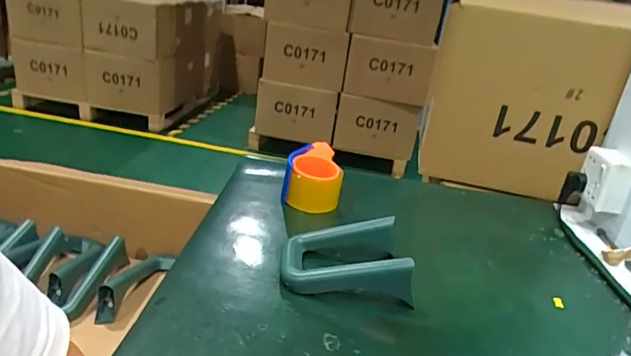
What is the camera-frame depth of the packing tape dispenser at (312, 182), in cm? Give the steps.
Edge pixels: (314, 141), (313, 214)
Real span across the view ~ 12.4 cm
Apparent span = sqrt((314 - 313)**2 + (214 - 141)**2) = 73 px
Focal length ~ 460 px
Distance = focal length * real span / apparent span = 460 * 12.4 / 73 = 78.1 cm
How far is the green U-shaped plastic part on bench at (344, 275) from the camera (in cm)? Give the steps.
Edge pixels: (282, 248), (414, 263)
Real span across the view ~ 17.0 cm
Apparent span = sqrt((414 - 282)**2 + (263 - 248)**2) = 133 px
Distance = focal length * real span / apparent span = 460 * 17.0 / 133 = 58.8 cm
